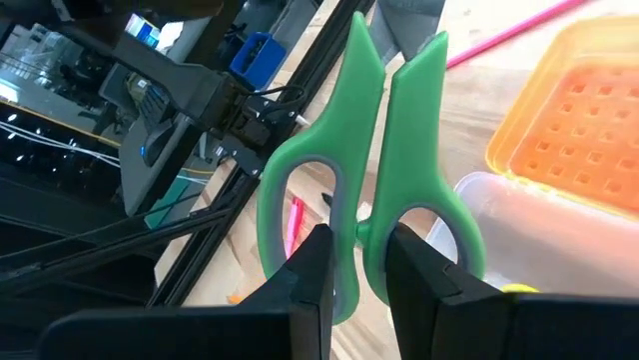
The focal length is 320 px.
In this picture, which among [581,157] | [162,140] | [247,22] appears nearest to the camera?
[581,157]

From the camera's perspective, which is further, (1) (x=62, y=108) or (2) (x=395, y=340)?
(1) (x=62, y=108)

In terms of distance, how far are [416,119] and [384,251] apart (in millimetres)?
38

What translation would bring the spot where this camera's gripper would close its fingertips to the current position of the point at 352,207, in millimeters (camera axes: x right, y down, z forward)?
(-3, -11, -16)

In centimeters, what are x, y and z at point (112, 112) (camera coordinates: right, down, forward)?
(-201.0, -64.3, 300.4)

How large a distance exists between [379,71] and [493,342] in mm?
64

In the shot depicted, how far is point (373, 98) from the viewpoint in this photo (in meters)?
0.085

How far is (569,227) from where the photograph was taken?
0.210 m

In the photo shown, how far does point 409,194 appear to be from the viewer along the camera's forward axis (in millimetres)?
91

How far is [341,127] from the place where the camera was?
0.286 ft

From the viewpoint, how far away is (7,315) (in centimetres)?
40.8

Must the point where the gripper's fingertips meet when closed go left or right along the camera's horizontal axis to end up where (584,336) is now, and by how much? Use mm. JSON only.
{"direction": "right", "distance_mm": 18}

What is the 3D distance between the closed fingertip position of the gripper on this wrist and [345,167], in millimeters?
30

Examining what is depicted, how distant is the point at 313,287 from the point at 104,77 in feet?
11.848

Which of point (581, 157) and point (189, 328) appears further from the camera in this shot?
point (581, 157)

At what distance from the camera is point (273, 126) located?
0.512 metres

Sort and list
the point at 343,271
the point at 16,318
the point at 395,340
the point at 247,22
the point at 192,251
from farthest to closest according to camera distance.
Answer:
1. the point at 247,22
2. the point at 192,251
3. the point at 16,318
4. the point at 395,340
5. the point at 343,271

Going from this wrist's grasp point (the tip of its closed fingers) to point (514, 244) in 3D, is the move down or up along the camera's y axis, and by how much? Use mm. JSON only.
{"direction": "down", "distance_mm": 27}

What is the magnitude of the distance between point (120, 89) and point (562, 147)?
3279mm

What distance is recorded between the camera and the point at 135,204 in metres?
0.765

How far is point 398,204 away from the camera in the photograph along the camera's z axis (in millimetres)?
92

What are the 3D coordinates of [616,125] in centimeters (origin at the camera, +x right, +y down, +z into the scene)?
(19.7, -3.8, 21.8)

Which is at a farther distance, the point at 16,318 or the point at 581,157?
the point at 16,318

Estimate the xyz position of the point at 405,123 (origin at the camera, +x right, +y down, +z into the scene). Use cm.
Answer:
(2.1, -1.5, 8.5)

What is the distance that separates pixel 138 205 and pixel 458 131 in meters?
0.742

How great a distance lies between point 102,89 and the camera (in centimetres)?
274.9

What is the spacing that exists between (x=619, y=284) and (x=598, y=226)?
3.4 centimetres
